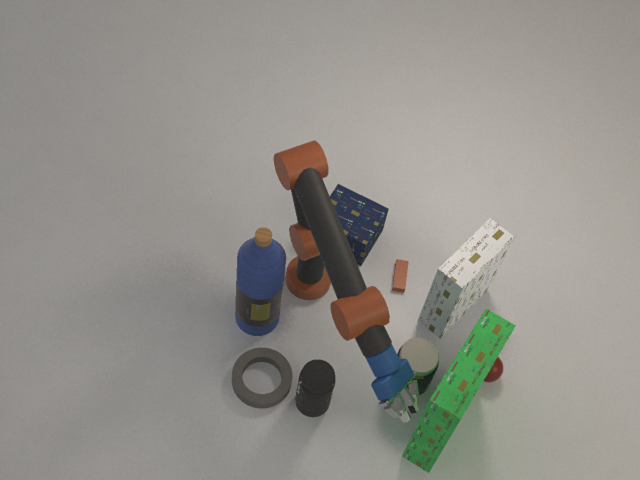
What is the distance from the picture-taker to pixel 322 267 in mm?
1899

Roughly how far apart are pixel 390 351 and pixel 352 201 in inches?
17.16

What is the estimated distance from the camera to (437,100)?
7.420 feet

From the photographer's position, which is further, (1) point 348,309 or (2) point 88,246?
(2) point 88,246

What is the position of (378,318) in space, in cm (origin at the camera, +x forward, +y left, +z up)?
(163.2, -9.9, -13.2)

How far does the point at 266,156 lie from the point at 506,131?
1.837 feet

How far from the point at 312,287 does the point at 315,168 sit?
11.66 inches

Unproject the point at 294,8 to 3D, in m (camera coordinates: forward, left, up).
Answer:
(2.373, 0.062, 0.567)

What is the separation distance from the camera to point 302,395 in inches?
69.33

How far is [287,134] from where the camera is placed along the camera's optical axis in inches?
85.47

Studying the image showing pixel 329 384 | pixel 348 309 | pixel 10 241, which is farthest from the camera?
pixel 10 241

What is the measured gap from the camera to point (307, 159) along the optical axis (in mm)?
1733

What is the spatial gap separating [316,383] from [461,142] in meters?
0.750

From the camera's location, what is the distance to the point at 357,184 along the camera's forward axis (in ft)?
6.946

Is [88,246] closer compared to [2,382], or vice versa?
[2,382]

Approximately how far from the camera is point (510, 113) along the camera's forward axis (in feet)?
7.418

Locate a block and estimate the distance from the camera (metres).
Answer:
[400,275], 1.990 metres

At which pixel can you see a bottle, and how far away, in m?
(259, 283), 1.723 m

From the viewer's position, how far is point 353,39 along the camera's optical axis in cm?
233.7
